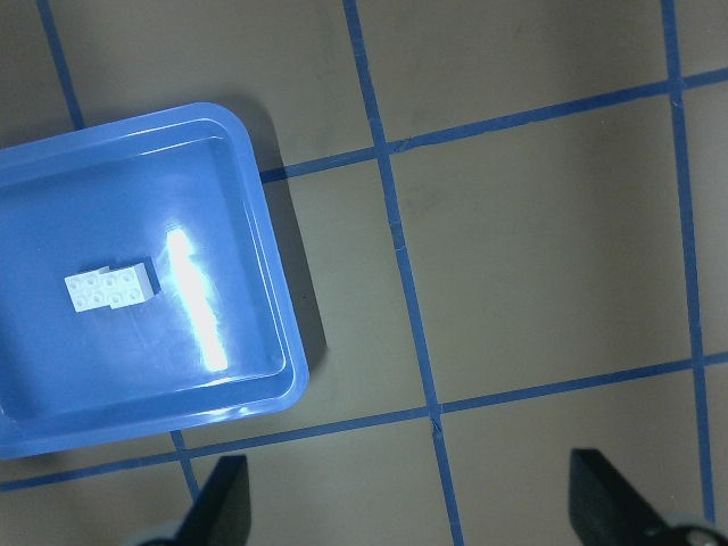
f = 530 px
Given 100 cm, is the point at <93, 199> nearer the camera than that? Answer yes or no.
Yes.

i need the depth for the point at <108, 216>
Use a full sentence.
Seen from the camera, the point at <108, 216> lies at a depth of 46.2 cm.

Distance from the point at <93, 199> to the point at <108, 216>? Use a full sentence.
In the real scene, the point at <108, 216> and the point at <93, 199> are separated by 1.9 cm, point to point.

